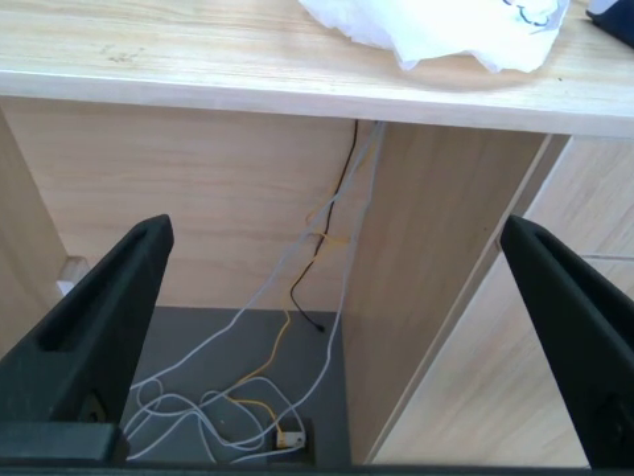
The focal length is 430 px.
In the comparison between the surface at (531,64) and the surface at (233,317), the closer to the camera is the surface at (531,64).
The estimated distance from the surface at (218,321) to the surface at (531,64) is 109.4 cm.
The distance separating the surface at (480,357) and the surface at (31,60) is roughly 54.7 cm.
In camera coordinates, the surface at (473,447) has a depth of 79.8 cm.
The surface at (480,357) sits 55.3 cm from the camera.
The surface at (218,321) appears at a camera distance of 126.0 cm.
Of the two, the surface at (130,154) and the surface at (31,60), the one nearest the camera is the surface at (31,60).
